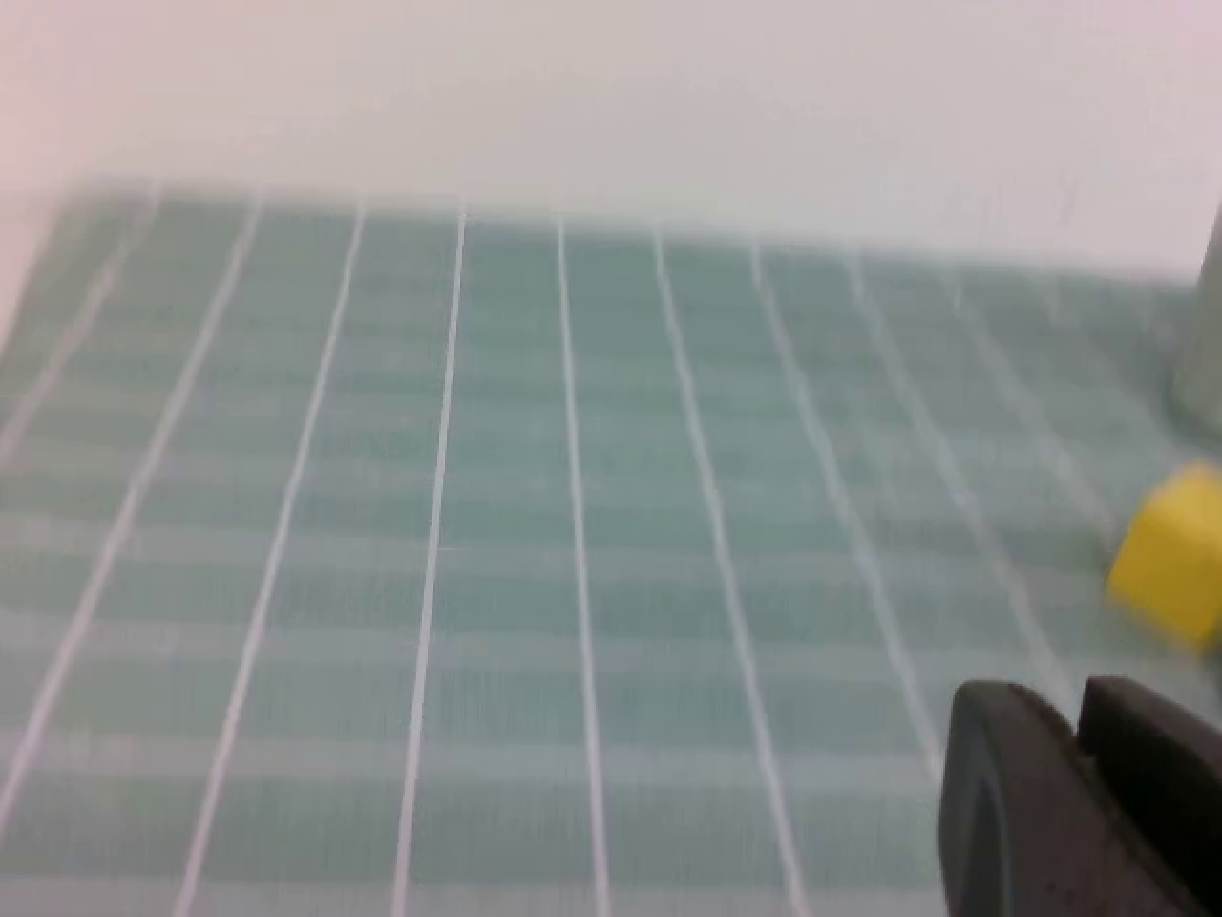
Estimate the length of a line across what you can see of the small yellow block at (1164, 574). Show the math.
True size ≈ 4.8 cm
Endpoints: (1164, 484), (1164, 629)
Size in the image = 629 - 484 = 145 px
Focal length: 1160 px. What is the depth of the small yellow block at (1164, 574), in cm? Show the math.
Depth = focal length · true size / size in the image = 1160 · 4.8 / 145 = 38.4 cm
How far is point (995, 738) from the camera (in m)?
0.10
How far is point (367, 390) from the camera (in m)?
0.46
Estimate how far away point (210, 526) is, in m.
0.38
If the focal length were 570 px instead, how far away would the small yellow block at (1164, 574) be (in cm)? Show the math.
Depth = focal length · true size / size in the image = 570 · 4.8 / 145 = 18.9 cm
